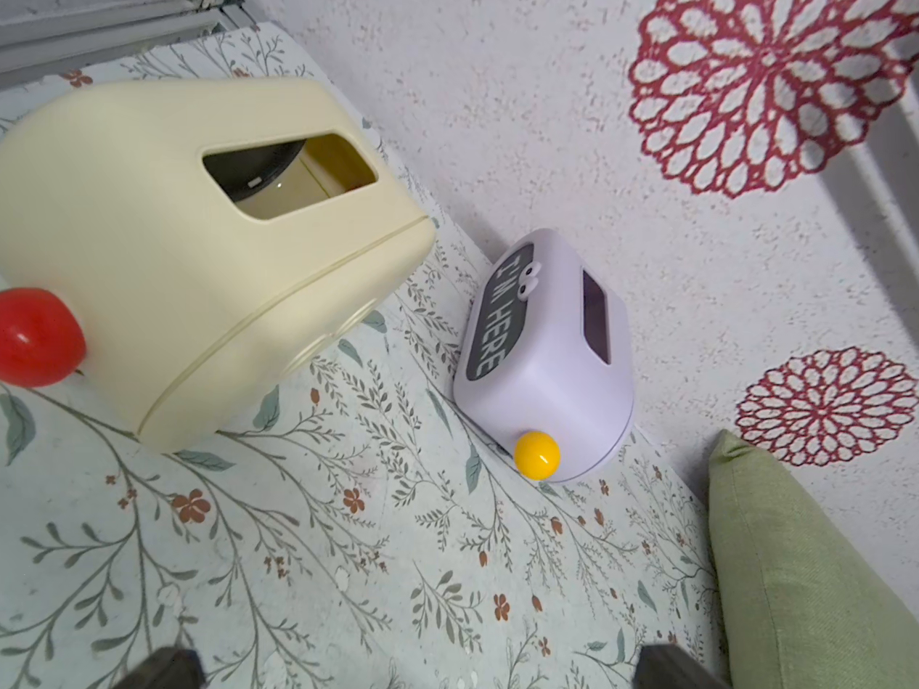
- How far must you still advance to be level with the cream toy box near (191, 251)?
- roughly 9.7 centimetres
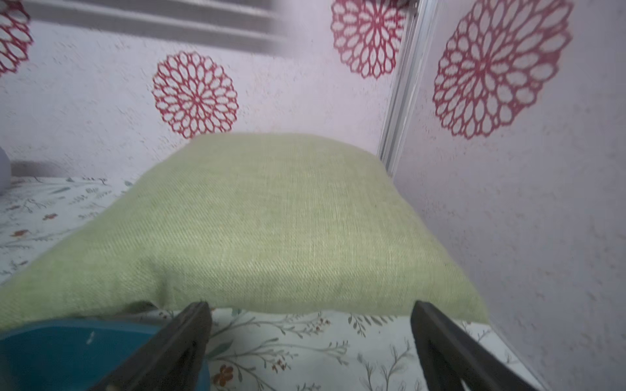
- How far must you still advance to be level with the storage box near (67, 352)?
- roughly 2.7 centimetres
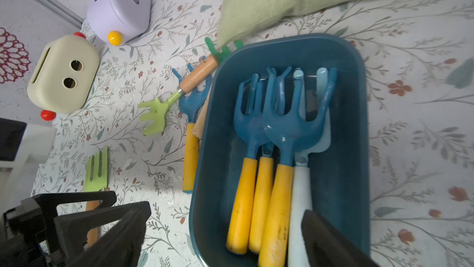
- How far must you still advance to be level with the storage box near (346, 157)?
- roughly 9.2 centimetres
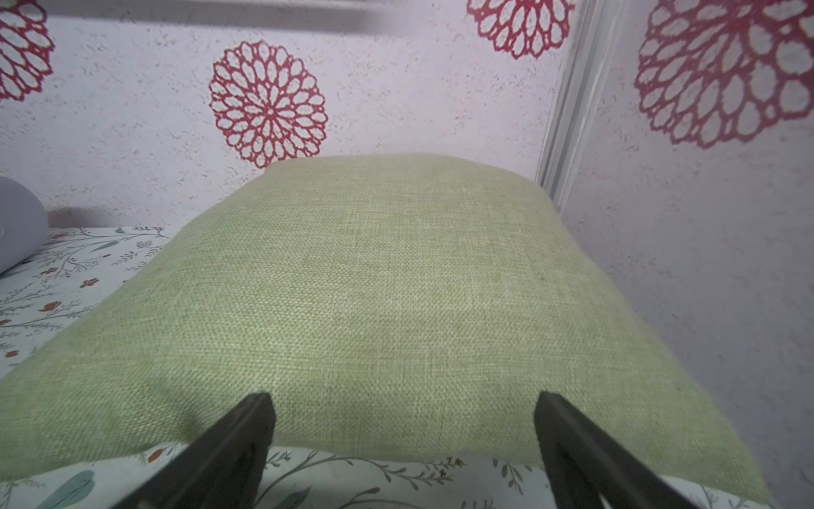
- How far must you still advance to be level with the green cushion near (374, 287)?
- roughly 7.6 centimetres
